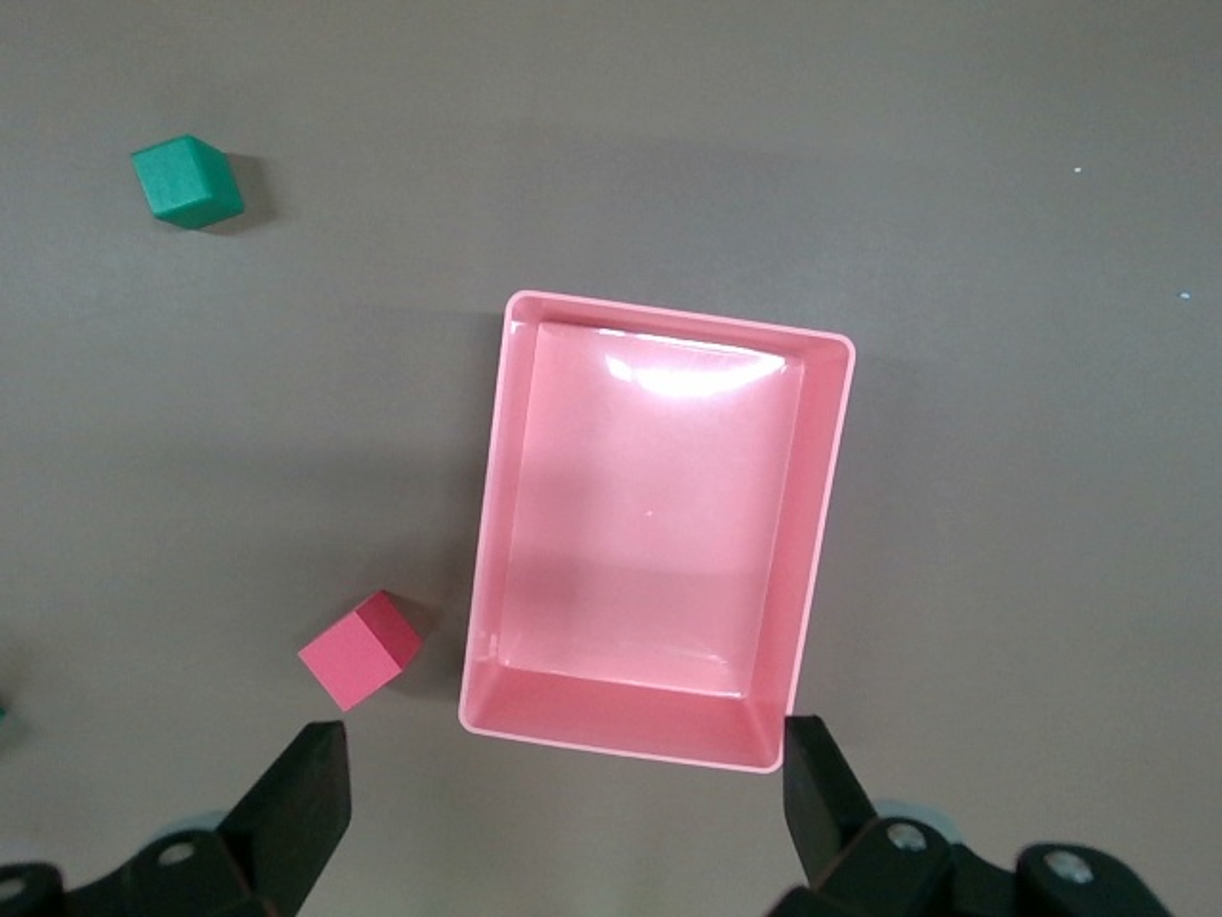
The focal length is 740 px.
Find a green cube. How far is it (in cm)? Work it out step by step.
Pixel: (184, 172)
Opposite edges: (147, 197), (230, 167)
Size in the image = sqrt((230 - 147)**2 + (197 - 167)**2) = 88 px
Real size ~ 6.4 cm
Distance from the camera = focal length * real size / size in the image = 740 * 6.4 / 88 = 53.8 cm
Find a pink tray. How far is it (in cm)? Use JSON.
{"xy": [663, 457], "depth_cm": 60.6}
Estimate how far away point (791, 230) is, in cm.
58.1
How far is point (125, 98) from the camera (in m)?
0.582
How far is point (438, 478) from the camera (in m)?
0.615
